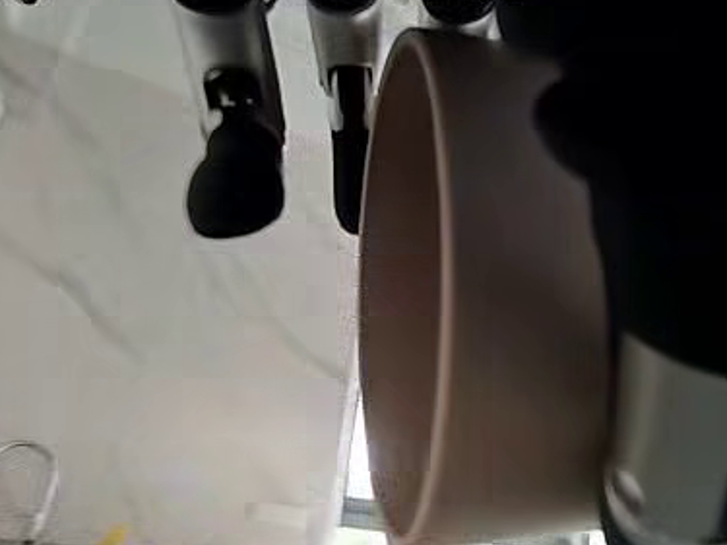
The camera is separated from the point at (x=603, y=474) by 0.087 m.
The estimated depth of the point at (x=520, y=99) from the camera is 0.083 m.
The picture puts the point at (x=669, y=474) at a depth of 0.075 m.
The point at (x=446, y=288) lies at a distance from the point at (x=603, y=474) of about 0.038 m.
The camera's distance to the point at (x=446, y=288) comes out to 0.083 m.
The camera's distance to the point at (x=499, y=146) comes out to 0.082 m.
The extra depth of the point at (x=470, y=512) over the point at (x=710, y=369) is 0.030 m.
The Euclidean distance from the point at (x=710, y=369) to the point at (x=520, y=99) measures 0.044 m.
